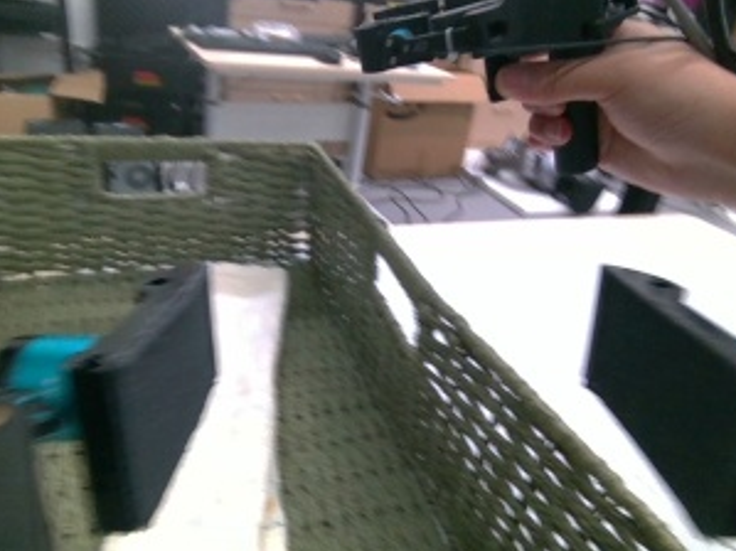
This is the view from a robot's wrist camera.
Q1. Can you tell how far the surface at x=348, y=195 is from the camera? Report lengths in cm.
A1. About 36 centimetres

Q2. The surface at x=77, y=303 is how far from the cloth @ x=240, y=466? Report lengths in cm.
A2. About 21 centimetres

Q3. The cloth @ x=240, y=466 is how far from the camera? Report lengths in cm.
A3. About 29 centimetres

